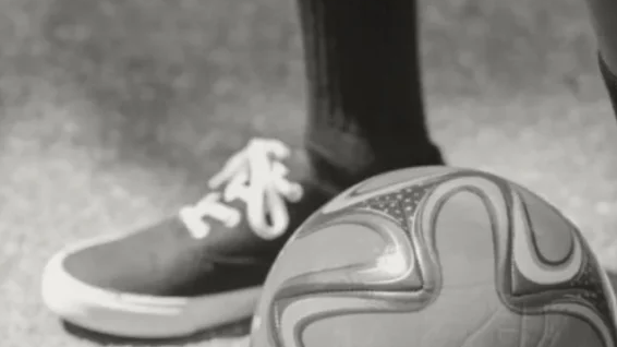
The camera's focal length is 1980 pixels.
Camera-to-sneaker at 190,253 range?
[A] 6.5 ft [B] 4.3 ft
B
